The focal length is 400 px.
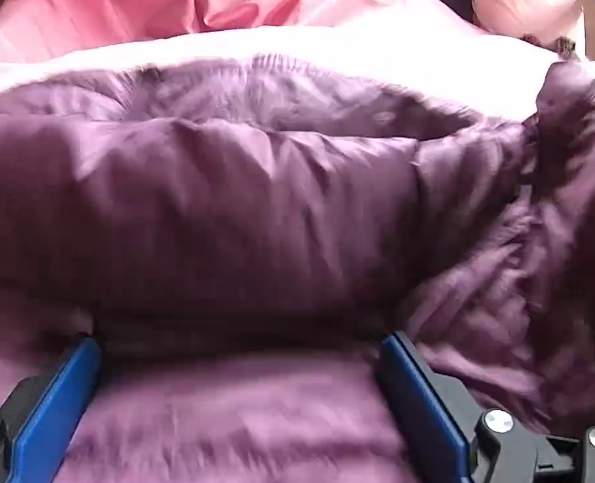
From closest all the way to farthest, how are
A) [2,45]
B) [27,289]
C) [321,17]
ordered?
1. [27,289]
2. [2,45]
3. [321,17]

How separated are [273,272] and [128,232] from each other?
3.8 cm

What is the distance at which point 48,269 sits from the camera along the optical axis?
9.6cm

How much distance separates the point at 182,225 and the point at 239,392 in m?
0.045

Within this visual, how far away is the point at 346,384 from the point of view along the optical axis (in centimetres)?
10.3

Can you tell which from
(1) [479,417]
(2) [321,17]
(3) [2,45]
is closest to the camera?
(1) [479,417]

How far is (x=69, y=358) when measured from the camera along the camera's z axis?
0.085m

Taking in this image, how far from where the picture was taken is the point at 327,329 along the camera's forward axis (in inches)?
4.61

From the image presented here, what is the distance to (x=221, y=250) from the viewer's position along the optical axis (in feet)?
0.326

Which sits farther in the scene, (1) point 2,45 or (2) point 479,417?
(1) point 2,45

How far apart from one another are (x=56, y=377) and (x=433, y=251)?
0.109 meters

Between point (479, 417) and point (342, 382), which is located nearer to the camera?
point (479, 417)

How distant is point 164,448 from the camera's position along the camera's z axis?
8.1 centimetres

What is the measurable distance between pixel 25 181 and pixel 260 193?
0.211 feet

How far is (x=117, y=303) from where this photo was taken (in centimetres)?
10.1

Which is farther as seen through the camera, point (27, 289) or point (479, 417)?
point (27, 289)

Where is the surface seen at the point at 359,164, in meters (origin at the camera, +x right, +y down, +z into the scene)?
(0.018, -0.022, 0.113)

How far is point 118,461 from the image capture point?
7.6 centimetres

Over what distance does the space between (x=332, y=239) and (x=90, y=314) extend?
0.072 m

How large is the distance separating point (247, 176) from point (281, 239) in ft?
0.059

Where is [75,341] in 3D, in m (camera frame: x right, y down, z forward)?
(-0.058, 0.027, 0.093)

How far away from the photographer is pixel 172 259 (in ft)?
0.323

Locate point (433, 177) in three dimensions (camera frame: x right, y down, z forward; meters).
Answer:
(0.042, -0.019, 0.117)
